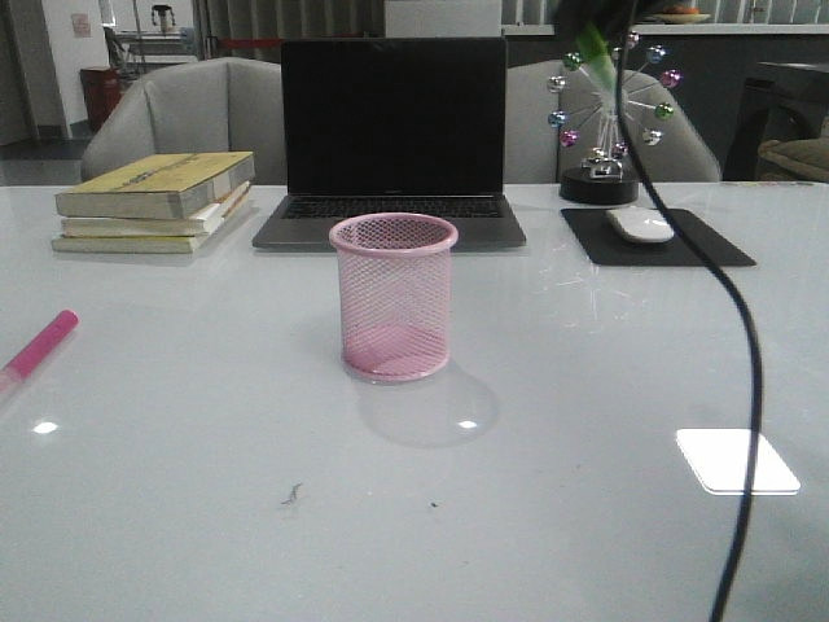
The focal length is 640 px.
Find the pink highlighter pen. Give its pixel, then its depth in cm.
(66, 322), 50.8 cm
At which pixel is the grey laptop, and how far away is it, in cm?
(402, 123), 86.5 cm
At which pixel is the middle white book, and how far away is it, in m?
(197, 224), 0.697 m
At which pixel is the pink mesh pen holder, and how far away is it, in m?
(395, 264), 0.415 m
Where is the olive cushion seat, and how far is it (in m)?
(808, 158), 1.553 m
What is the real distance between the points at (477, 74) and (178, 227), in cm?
43.8
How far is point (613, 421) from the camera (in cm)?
40.5
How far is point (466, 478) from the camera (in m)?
0.357
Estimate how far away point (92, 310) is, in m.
0.564
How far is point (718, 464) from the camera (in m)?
0.364
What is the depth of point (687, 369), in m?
0.464
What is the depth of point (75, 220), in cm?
69.5
